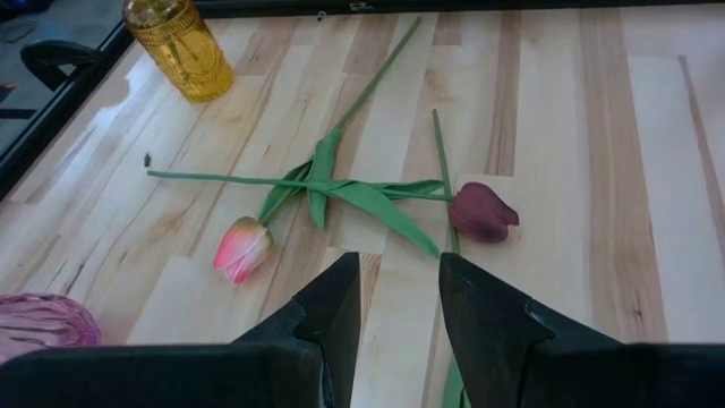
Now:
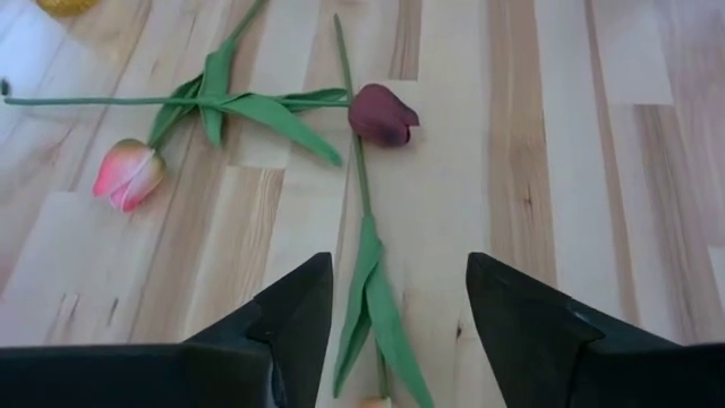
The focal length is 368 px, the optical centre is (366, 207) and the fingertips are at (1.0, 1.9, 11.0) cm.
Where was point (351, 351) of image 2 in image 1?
out of view
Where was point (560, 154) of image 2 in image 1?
[672, 266]
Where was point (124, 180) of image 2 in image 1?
[239, 255]
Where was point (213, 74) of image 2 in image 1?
[321, 160]
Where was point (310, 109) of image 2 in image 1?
[410, 200]
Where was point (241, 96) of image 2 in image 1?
[347, 184]
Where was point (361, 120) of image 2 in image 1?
[462, 217]
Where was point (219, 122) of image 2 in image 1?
[323, 206]
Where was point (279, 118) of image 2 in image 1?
[380, 206]
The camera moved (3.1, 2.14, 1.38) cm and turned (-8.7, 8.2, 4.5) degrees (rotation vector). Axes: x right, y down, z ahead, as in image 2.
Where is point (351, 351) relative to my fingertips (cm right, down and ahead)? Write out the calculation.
In image 1: out of view, so can't triangulate
Depth by eye: about 21.1 cm
Right of the camera = (x - centre x) * depth / focal length = (351 - 366) * 21.1 / 368 = -0.9 cm
Down from the camera = (y - centre y) * depth / focal length = (351 - 207) * 21.1 / 368 = 8.3 cm
Offset = (right, down, depth) - fingertips = (-0.9, 8.3, 21.1) - (1.0, 1.9, 11.0) = (-1.9, 6.4, 10.1) cm
Is that point where the fingertips would close? no
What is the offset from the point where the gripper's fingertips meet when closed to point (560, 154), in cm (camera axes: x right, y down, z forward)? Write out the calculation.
In image 1: (672, 266)
Lens distortion: small
Without the rotation = (672, 266) rotated by (8.7, -8.2, -4.5) degrees = (591, 187)
Parallax in y = 187 - 154 = 33 px
Pixels from centre = 187 - 207 = -20 px
Depth = (focal length * move down - pixels from centre * move ahead) / parallax = (368 * 2.14 - (-20) * 1.38) / 33 = (787.52 - (-27.6)) / 33 = 815.12 / 33 = 24.7 cm
Right of the camera = (x - centre x) * depth / focal length = (560 - 366) * 24.7 / 368 = 13.0 cm
Down from the camera = (y - centre y) * depth / focal length = (154 - 207) * 24.7 / 368 = -3.6 cm
Offset = (right, down, depth) - fingertips = (13.0, -3.6, 24.7) - (1.0, 1.9, 11.0) = (12.0, -5.5, 13.7) cm
Is that point where the fingertips would close? no
